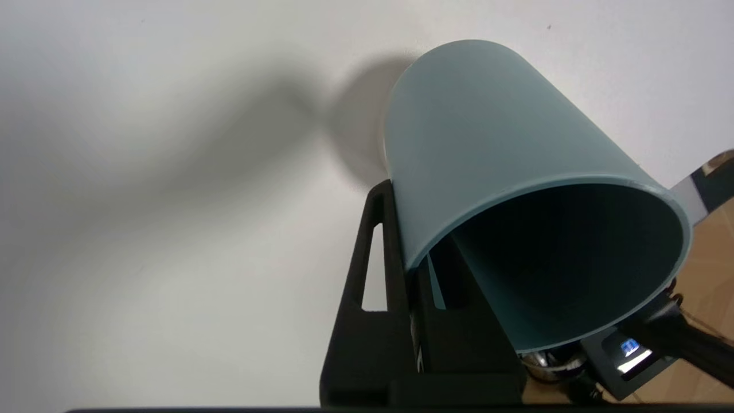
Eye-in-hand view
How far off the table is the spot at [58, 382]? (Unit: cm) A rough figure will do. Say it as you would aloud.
Zero centimetres
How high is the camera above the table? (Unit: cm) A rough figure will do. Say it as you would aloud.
Thirty-one centimetres
